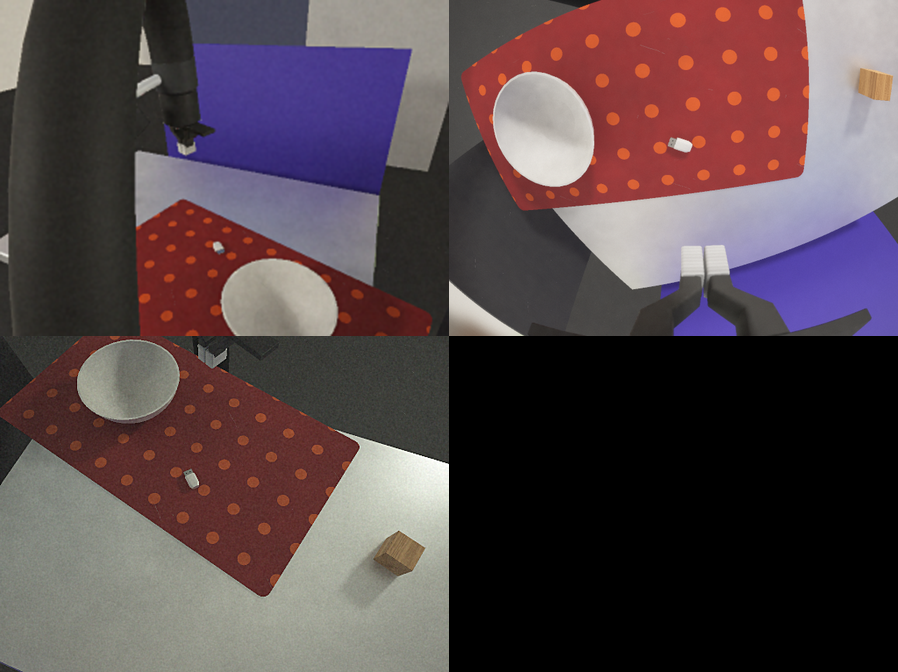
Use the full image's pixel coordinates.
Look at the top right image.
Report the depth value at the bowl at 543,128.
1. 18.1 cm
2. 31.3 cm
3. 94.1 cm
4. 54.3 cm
2
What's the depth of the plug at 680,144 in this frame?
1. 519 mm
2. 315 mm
2
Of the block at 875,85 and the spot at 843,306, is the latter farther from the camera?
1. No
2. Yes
2
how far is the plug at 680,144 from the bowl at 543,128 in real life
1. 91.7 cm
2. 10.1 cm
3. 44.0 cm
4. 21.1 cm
4
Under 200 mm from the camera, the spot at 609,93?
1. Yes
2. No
2
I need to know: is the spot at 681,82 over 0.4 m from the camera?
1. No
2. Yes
1
